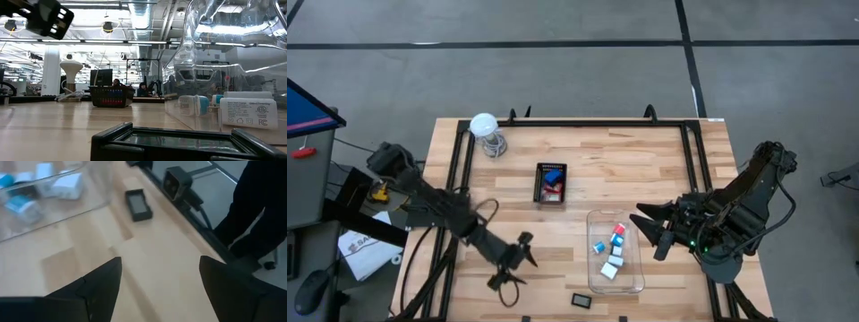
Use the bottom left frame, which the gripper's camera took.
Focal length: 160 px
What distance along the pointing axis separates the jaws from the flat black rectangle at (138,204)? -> Roughly 8.2 in.
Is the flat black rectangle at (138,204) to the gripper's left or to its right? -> Confirmed: left.
